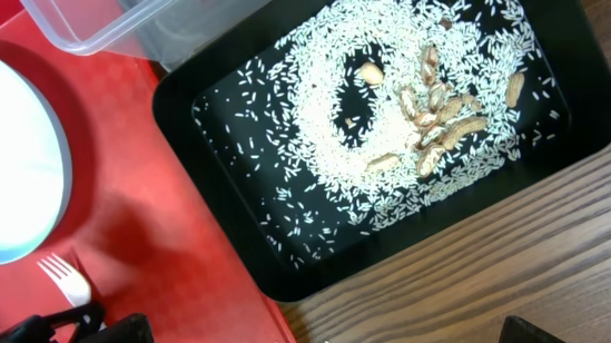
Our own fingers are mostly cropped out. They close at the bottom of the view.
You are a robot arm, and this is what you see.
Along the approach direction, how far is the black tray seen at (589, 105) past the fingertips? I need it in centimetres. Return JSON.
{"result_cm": 17.5}
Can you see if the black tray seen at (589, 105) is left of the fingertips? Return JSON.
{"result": false}
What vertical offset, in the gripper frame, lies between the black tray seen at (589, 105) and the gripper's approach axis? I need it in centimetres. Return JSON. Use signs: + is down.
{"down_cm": -2.9}
